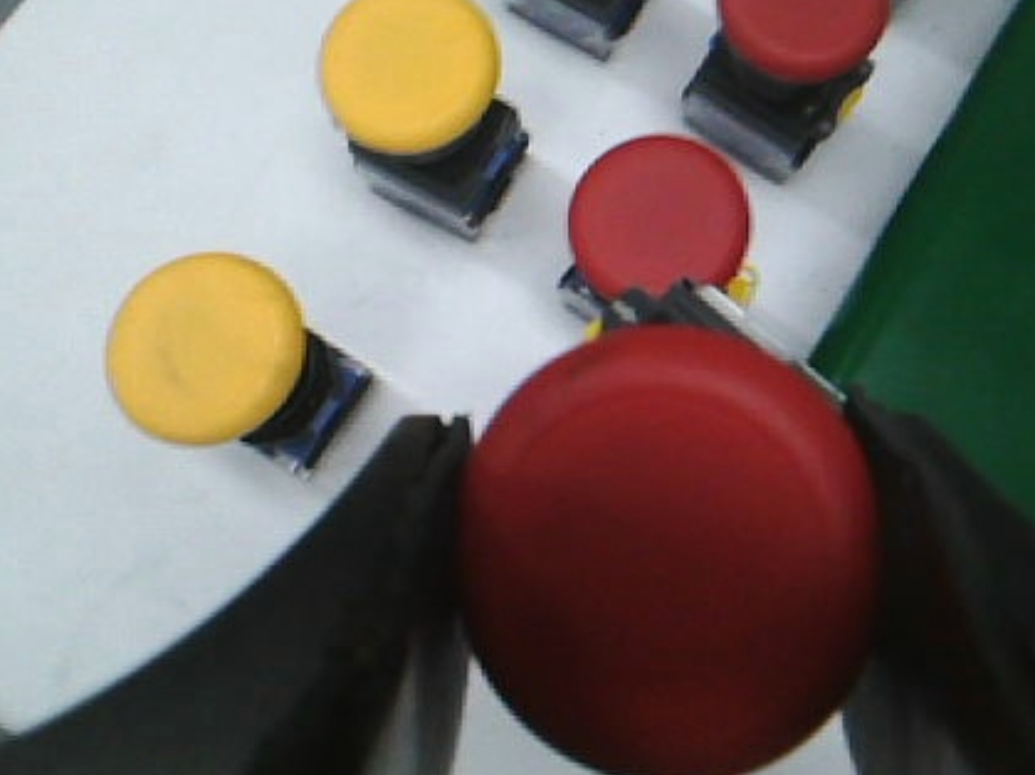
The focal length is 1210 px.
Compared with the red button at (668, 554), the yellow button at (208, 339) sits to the left in the photo.
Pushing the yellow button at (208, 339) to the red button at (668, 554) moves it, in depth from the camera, closer
